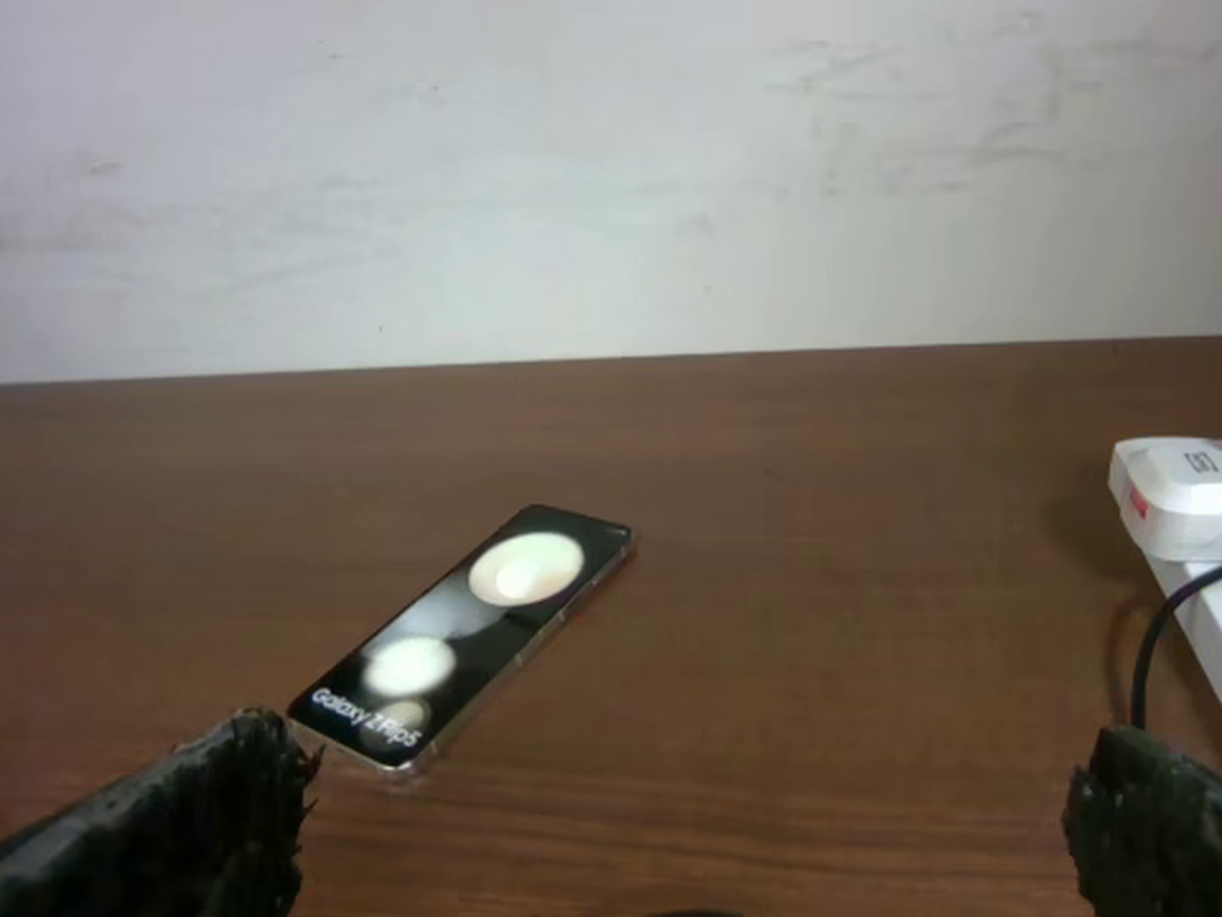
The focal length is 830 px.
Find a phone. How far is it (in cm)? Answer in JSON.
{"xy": [388, 704], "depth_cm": 33.4}
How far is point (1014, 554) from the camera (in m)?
0.39
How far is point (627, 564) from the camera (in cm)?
40.9
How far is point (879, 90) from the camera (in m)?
0.52
